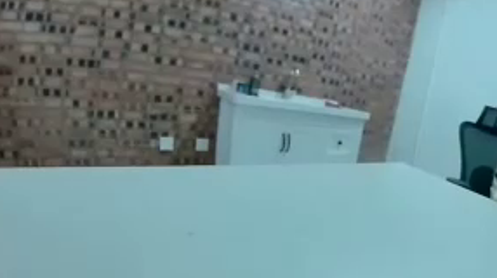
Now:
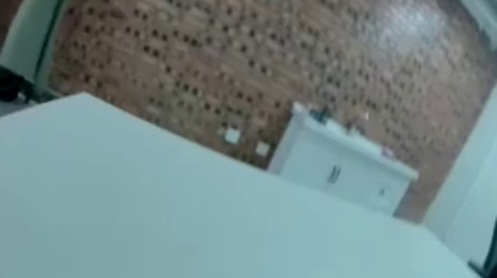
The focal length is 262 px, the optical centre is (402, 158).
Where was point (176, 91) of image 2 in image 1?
[92, 122]
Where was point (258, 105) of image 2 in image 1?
[180, 101]
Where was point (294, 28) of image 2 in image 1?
[191, 6]
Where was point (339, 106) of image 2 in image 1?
[265, 72]
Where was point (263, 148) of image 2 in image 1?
[202, 143]
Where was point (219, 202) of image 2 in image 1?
[169, 220]
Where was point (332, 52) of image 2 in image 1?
[240, 18]
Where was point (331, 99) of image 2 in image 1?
[254, 67]
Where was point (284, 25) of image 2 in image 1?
[179, 6]
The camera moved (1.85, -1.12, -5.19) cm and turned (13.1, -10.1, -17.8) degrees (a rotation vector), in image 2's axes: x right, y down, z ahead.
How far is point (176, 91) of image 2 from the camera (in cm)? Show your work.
In image 1: (92, 122)
Lens distortion: too large to triangulate
Depth by eye ≈ 144.1 cm
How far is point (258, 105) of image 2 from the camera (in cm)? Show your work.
In image 1: (180, 101)
Lens distortion: too large to triangulate
Depth by eye ≈ 176.9 cm
